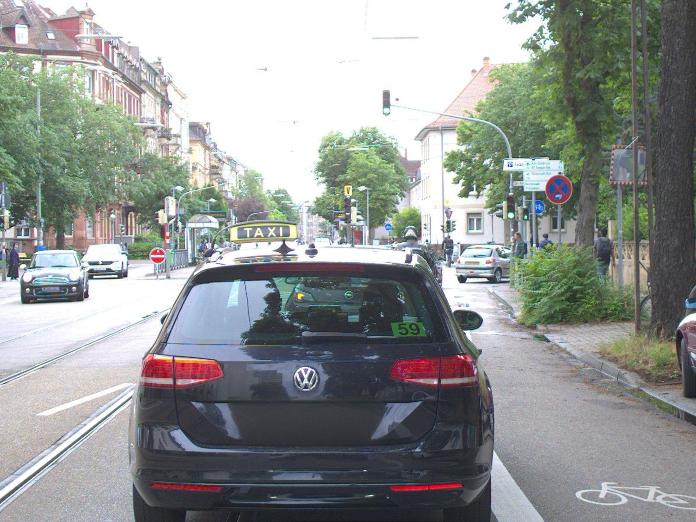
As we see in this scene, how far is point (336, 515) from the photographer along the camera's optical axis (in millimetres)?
6405

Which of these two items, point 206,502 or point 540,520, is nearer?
point 206,502

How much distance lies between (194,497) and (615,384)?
35.9ft

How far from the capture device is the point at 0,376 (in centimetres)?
1666

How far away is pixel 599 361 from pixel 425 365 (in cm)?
1332

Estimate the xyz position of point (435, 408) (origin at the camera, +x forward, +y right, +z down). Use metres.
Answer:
(6.42, 0.38, 0.63)

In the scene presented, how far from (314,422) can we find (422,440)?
1.55 feet

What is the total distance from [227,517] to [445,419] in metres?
1.03

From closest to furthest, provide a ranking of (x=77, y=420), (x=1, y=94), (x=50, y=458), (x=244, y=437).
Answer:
(x=244, y=437) → (x=50, y=458) → (x=77, y=420) → (x=1, y=94)

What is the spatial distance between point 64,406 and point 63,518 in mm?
5554

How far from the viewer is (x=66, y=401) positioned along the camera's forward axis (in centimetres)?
1387

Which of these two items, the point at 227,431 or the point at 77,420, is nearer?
the point at 227,431

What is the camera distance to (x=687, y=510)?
8.62 metres

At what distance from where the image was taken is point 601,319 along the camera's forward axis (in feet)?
90.1

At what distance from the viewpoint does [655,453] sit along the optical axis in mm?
11087

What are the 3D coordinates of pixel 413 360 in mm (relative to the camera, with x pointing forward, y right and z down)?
(6496, 283, 432)

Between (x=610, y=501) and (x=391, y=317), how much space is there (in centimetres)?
294

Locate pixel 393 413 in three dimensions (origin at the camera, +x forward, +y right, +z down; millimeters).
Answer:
(6422, 193, 653)

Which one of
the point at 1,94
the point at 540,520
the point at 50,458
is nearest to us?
the point at 540,520

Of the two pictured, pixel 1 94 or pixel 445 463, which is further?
pixel 1 94

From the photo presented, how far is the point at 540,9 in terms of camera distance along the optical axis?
26.5 metres

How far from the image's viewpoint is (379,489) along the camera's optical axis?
6418 mm

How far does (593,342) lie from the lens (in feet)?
75.0
